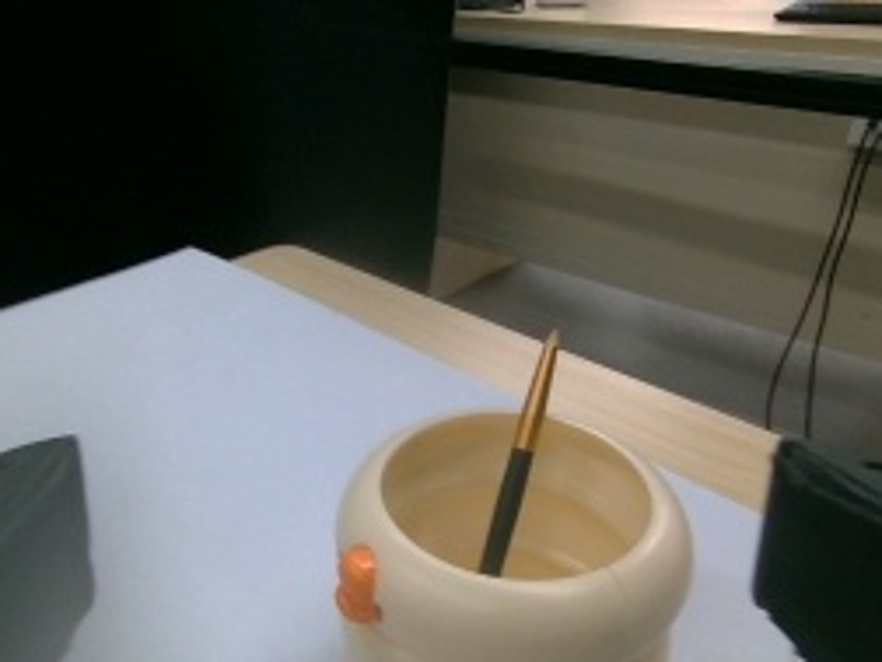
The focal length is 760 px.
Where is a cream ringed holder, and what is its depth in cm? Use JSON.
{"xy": [512, 614], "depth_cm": 18.7}
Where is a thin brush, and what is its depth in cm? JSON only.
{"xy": [519, 460], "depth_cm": 24.3}
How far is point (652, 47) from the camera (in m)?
1.045
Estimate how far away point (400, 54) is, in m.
1.213
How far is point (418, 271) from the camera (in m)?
1.469
